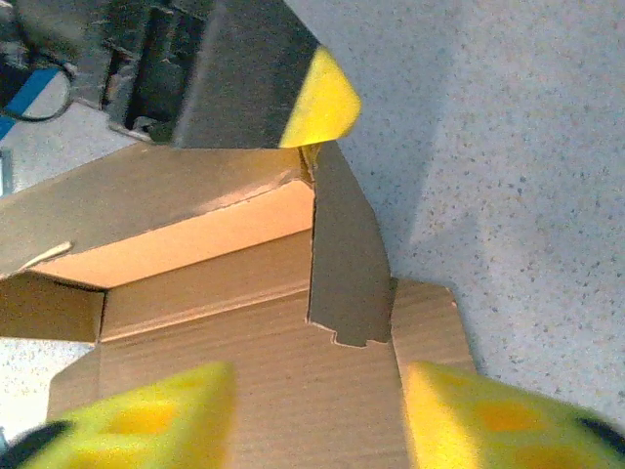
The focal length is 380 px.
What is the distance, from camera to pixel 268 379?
0.943 ft

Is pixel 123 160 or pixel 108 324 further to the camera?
pixel 108 324

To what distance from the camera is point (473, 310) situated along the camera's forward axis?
25.4cm

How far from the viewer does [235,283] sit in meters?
0.324

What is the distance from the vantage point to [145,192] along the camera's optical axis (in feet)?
0.553

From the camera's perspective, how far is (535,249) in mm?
253

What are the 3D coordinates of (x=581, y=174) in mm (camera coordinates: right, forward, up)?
(182, 258, 44)

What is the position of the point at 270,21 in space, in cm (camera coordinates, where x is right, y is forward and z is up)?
(-1.3, 11.1, 6.4)

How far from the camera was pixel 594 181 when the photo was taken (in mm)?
254

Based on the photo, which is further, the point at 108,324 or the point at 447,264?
the point at 108,324

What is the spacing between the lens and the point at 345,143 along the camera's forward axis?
332 millimetres

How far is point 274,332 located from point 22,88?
0.587 meters

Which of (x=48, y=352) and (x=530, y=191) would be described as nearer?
(x=530, y=191)

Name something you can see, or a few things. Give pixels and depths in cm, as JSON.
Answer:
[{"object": "box floor", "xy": [244, 371], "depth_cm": 29.6}]

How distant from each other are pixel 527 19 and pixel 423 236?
203 mm

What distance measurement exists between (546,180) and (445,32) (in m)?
0.163

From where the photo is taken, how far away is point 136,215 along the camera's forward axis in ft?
0.548

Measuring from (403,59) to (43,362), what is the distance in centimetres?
45.0
